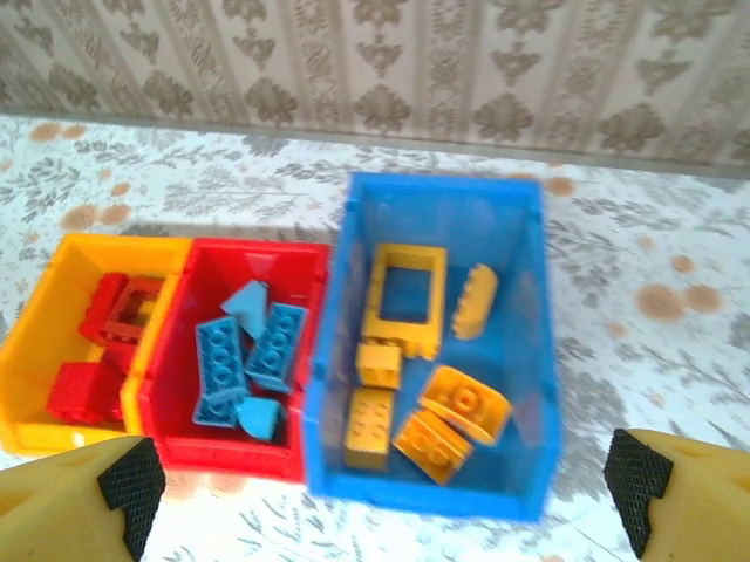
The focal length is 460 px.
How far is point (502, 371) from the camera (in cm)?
39.0
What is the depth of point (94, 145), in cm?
57.8
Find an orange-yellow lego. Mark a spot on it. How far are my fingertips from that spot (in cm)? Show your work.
Where the fingertips would meet: at (384, 454), depth ≈ 9.3 cm
Orange-yellow lego: at (459, 398), depth ≈ 34.4 cm
Forward = object depth − fingertip depth = 34.4 − 9.3 = 25.1 cm
Right of the fingertips ≈ 6.0 cm
Down from the fingertips ≈ 5.3 cm
Distance = √(forward² + right² + down²) = √(25.1² + 6.0² + 5.3²) = 26.3 cm
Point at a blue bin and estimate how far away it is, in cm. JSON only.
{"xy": [488, 221], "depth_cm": 38.7}
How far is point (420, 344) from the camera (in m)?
0.378
